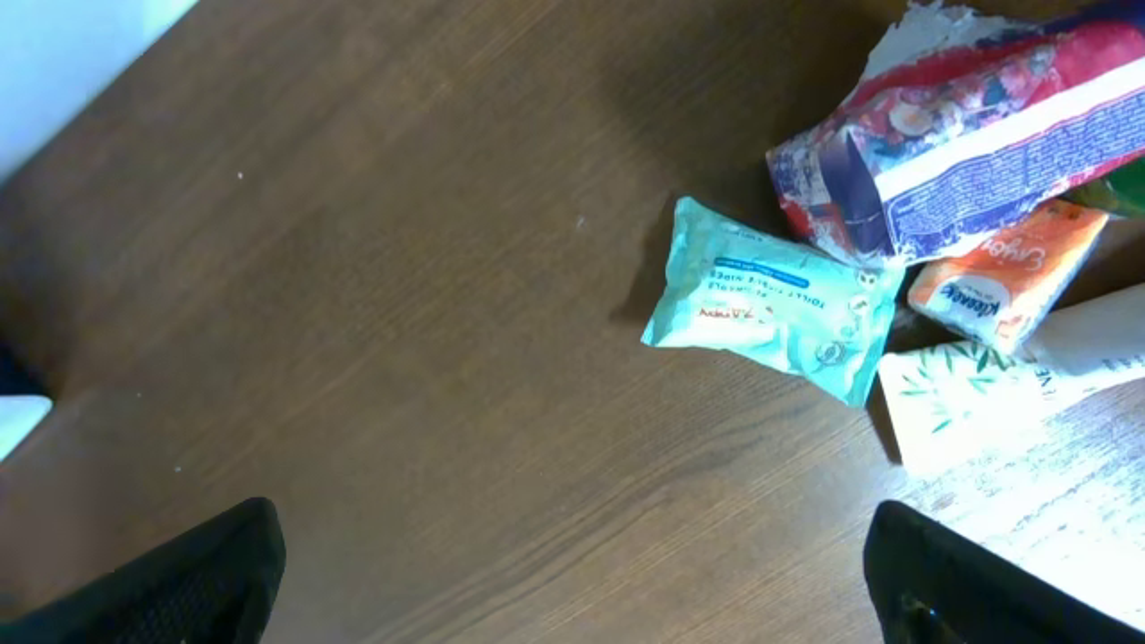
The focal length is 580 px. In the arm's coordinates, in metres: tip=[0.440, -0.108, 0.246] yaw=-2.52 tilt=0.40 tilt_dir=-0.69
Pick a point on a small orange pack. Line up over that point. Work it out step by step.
Small orange pack: pixel (988, 292)
Going straight down, the gripper lands at: (614, 362)
Error right in the image ~ 0.182 m
Error up in the image ~ 0.043 m
Image right, in the arm's axes = (cos(yaw), sin(yaw)) = (cos(-2.52), sin(-2.52)) = (-0.813, -0.582)
Image up, in the arm's axes = (-sin(yaw), cos(yaw)) = (0.582, -0.813)
Move = error right * image right + error up * image up = 0.182 * (-0.813, -0.582) + 0.043 * (0.582, -0.813) = (-0.123, -0.141) m
Target = tip + move = (0.440, -0.108) + (-0.123, -0.141) = (0.317, -0.249) m
Length of the move = sqrt((-0.123)**2 + (-0.141)**2) = 0.187 m
Lined up to begin with (within 0.02 m)? 0.187 >= 0.02, so no
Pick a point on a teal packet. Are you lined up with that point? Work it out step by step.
Teal packet: pixel (761, 301)
Going straight down, the gripper lands at: (614, 362)
Error right in the image ~ 0.077 m
Error up in the image ~ 0.037 m
Image right, in the arm's axes = (cos(yaw), sin(yaw)) = (cos(-2.52), sin(-2.52)) = (-0.813, -0.582)
Image up, in the arm's axes = (-sin(yaw), cos(yaw)) = (0.582, -0.813)
Move = error right * image right + error up * image up = 0.077 * (-0.813, -0.582) + 0.037 * (0.582, -0.813) = (-0.041, -0.075) m
Target = tip + move = (0.440, -0.108) + (-0.041, -0.075) = (0.399, -0.183) m
Length of the move = sqrt((-0.041)**2 + (-0.075)**2) = 0.085 m
Lined up (within 0.02 m)? 0.085 >= 0.02, so no
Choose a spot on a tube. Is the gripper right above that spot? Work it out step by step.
Tube: pixel (968, 394)
Going straight down, the gripper lands at: (614, 362)
Error right in the image ~ 0.181 m
Error up in the image ~ -0.009 m
Image right, in the arm's axes = (cos(yaw), sin(yaw)) = (cos(-2.52), sin(-2.52)) = (-0.813, -0.582)
Image up, in the arm's axes = (-sin(yaw), cos(yaw)) = (0.582, -0.813)
Move = error right * image right + error up * image up = 0.181 * (-0.813, -0.582) + (-0.009) * (0.582, -0.813) = (-0.152, -0.098) m
Target = tip + move = (0.440, -0.108) + (-0.152, -0.098) = (0.288, -0.206) m
Length of the move = sqrt((-0.152)**2 + (-0.098)**2) = 0.181 m
Lined up (within 0.02 m)? 0.181 >= 0.02, so no
